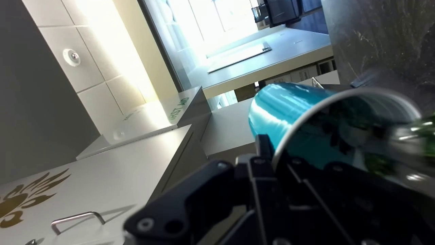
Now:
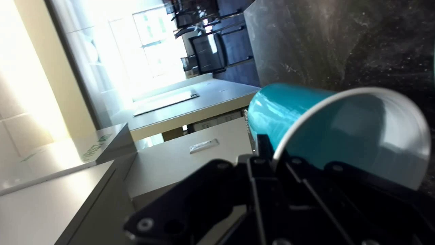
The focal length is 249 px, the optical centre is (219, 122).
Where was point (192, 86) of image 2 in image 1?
[265, 38]
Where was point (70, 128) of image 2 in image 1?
[155, 87]
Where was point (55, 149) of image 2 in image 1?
[147, 110]
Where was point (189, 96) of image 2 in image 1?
[262, 50]
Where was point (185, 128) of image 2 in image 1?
[256, 84]
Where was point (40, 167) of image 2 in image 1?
[137, 126]
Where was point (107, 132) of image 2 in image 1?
[185, 96]
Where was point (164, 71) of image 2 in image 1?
[235, 25]
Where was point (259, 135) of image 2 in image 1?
on the gripper
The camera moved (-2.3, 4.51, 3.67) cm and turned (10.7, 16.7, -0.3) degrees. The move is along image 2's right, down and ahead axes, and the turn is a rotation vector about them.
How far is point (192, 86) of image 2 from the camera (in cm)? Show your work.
In image 1: (265, 38)
Lens distortion: small
With the camera's turn undone = (265, 38) rotated by (-10.7, -16.7, 0.3) degrees = (191, 88)
Shift in y = 88 − 86 = 2 px, too small to triangulate
Estimated depth ≈ 497.9 cm
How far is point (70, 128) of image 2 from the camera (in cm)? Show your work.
In image 1: (155, 87)
Lens distortion: small
With the camera's turn undone = (155, 87) rotated by (-10.7, -16.7, 0.3) degrees = (70, 132)
Shift in y = 132 − 128 = 4 px, too small to triangulate
Estimated depth ≈ 295.7 cm
